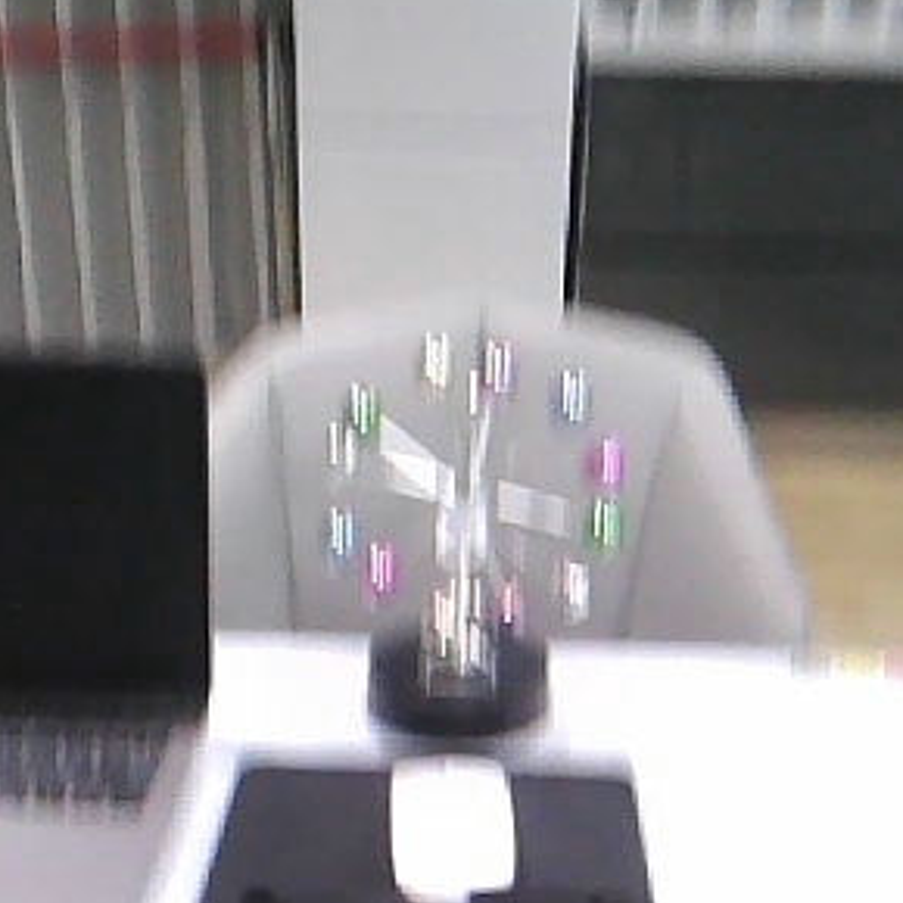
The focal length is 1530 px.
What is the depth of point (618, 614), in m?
1.061
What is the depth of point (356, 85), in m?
3.172
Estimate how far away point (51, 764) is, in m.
0.797
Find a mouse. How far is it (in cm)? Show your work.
Pixel: (453, 823)
Edges: (390, 836), (515, 836)
Size in pixels = 515 - 390 = 125 px
Physical size ≈ 5.8 cm
Depth = focal length · physical size / size in pixels = 1530 · 5.8 / 125 = 71.0 cm
